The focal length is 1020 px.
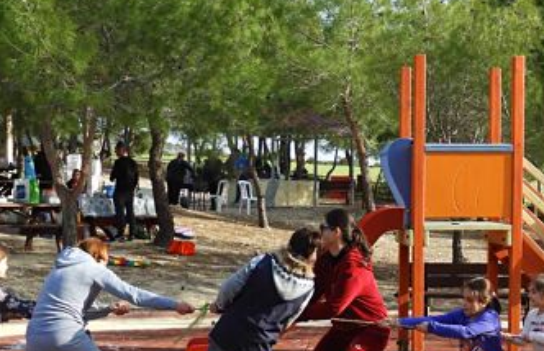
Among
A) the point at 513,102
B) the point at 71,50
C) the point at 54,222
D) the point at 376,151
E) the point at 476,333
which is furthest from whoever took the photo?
the point at 376,151

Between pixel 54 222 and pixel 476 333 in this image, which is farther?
pixel 54 222

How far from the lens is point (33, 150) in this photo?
113 ft

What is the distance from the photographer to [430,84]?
19049 millimetres

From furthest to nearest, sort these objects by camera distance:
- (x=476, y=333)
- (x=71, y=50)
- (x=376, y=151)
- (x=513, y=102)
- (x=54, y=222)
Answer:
(x=376, y=151)
(x=54, y=222)
(x=71, y=50)
(x=513, y=102)
(x=476, y=333)

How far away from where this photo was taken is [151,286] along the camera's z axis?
1515 centimetres

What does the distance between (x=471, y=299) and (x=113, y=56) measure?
407 inches

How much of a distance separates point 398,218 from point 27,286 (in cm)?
659

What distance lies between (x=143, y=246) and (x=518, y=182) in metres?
11.4

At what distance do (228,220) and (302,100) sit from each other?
4873 millimetres

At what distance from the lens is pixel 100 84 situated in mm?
15683

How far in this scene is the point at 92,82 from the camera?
15603mm

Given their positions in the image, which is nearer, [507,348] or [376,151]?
[507,348]

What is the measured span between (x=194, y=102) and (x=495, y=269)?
7255 mm

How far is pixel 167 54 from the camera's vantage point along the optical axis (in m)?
15.7

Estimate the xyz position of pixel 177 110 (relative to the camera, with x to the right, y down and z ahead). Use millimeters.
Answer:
(-1514, -1047, 16568)

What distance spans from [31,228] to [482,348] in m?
12.2

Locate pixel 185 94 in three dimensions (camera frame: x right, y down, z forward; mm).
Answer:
(-1324, -1255, 15843)

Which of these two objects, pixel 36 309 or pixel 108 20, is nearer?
pixel 36 309

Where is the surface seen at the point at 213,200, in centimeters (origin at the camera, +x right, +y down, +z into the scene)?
(-172, 75, 3067)

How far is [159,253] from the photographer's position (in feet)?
62.2

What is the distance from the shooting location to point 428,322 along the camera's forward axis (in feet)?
20.2

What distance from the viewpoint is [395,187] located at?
948 centimetres
